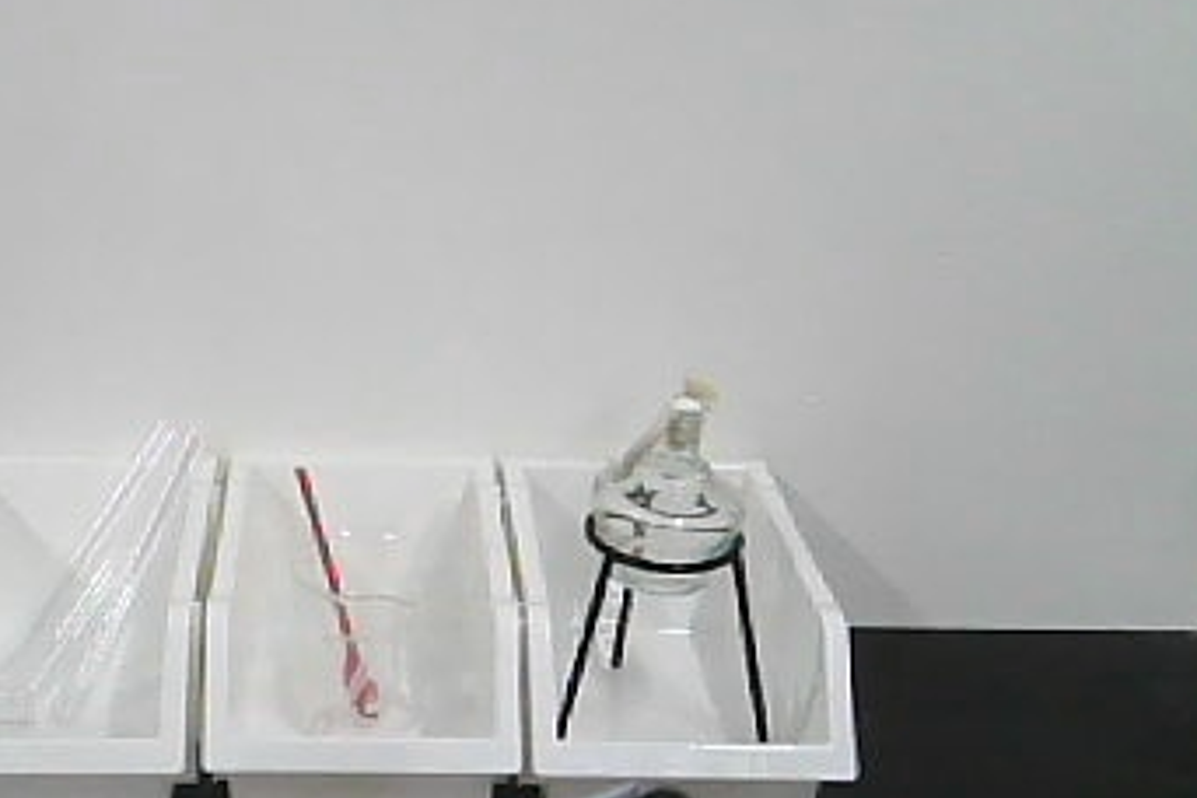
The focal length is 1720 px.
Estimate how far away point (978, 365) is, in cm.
99.1
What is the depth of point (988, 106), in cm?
93.5
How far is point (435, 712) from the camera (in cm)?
96.6
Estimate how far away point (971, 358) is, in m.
0.988
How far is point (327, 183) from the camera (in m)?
0.943
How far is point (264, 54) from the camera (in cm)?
91.6
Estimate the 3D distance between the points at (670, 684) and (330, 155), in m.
0.357
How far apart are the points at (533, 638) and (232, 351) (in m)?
0.263
